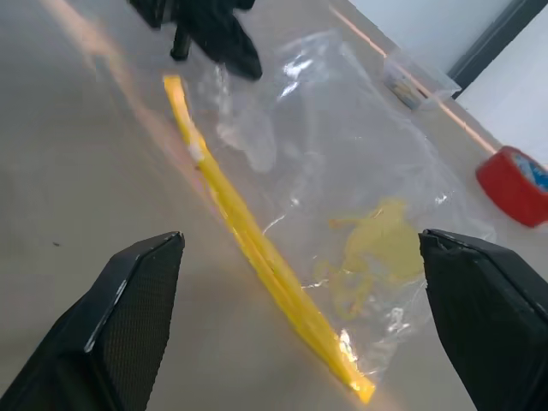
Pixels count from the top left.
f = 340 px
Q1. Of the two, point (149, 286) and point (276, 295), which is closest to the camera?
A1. point (149, 286)

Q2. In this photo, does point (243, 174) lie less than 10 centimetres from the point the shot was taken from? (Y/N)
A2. N

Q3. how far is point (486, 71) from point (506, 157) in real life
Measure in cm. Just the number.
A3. 54.0

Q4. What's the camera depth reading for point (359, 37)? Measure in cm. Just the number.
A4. 63.5

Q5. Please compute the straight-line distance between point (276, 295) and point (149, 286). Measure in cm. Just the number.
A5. 12.0

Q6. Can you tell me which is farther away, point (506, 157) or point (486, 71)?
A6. point (486, 71)

